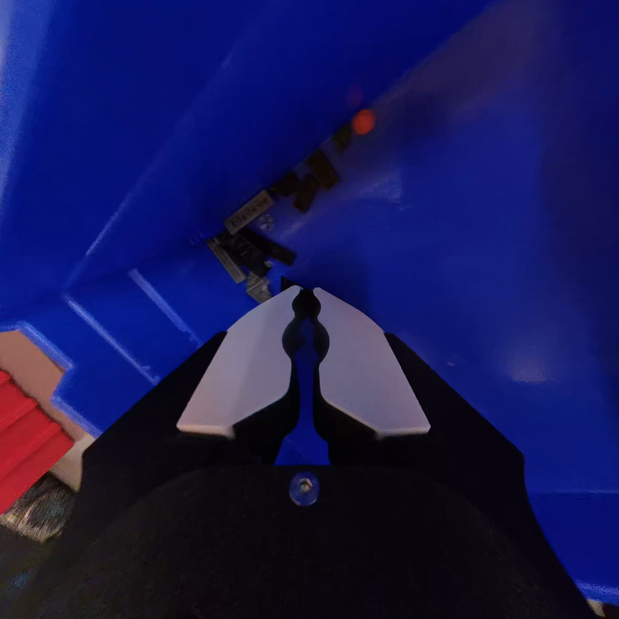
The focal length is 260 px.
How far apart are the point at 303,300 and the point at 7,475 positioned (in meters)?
0.298

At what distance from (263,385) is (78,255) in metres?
0.067

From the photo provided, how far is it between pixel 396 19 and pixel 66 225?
9.0 centimetres

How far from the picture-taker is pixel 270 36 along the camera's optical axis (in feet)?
0.146

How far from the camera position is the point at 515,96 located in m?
0.088

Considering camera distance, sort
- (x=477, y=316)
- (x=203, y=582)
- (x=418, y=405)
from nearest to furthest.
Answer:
(x=203, y=582), (x=418, y=405), (x=477, y=316)

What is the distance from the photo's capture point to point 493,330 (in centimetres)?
13.2

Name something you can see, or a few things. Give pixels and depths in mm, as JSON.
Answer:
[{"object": "blue bin", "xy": [469, 234], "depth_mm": 113}]

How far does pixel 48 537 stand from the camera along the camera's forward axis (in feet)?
1.260

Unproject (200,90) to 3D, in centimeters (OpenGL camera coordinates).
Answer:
(-1.9, 3.9, -4.6)

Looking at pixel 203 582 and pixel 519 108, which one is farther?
pixel 519 108

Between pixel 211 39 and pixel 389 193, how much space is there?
0.091 m

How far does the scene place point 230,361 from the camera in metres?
0.082

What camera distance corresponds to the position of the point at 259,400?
0.227ft

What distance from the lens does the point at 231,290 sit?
15.5 centimetres

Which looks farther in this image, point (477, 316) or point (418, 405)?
point (477, 316)

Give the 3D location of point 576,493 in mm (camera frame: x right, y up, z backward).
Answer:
(176, -121, -171)

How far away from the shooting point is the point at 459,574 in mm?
40
